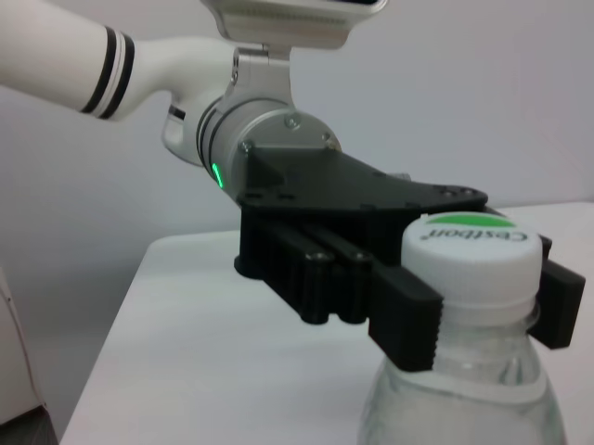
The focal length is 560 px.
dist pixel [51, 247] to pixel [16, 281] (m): 0.075
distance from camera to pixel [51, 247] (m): 0.745
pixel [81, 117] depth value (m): 0.678
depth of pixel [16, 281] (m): 0.763
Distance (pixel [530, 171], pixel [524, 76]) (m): 0.128
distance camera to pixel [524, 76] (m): 0.701
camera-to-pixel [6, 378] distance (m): 0.842
